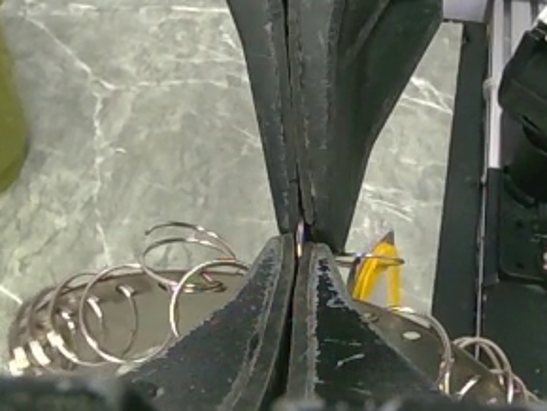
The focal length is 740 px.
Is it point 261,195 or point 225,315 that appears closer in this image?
point 225,315

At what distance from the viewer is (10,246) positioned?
22.80 inches

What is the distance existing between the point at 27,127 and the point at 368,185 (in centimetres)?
30.6

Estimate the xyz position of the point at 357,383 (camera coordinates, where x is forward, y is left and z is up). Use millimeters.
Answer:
(81, -9, -19)

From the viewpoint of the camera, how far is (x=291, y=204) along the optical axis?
148mm

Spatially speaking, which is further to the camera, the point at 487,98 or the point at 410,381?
the point at 487,98

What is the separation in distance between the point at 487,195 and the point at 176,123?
0.28 metres

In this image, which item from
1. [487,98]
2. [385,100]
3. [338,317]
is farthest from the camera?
[487,98]

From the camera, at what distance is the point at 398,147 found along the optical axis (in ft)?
2.10

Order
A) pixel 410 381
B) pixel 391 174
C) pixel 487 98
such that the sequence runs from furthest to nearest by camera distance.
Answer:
1. pixel 487 98
2. pixel 391 174
3. pixel 410 381

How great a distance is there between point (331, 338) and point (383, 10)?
89 millimetres

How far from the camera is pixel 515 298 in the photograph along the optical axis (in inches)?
20.75

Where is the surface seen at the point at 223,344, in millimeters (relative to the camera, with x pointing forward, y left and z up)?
(94, 6, -17)

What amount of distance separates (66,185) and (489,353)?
359 millimetres

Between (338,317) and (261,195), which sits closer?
(338,317)

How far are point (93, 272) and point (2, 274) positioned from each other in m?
0.07

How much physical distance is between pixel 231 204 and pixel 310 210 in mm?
455

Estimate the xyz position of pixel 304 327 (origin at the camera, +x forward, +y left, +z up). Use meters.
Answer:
(0.100, -0.004, -0.016)

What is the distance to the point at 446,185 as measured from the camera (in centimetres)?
61.0

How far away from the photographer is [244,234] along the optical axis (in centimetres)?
57.9

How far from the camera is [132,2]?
2.626 feet

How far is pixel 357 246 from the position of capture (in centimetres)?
56.9

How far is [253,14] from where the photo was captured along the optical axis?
0.471 feet
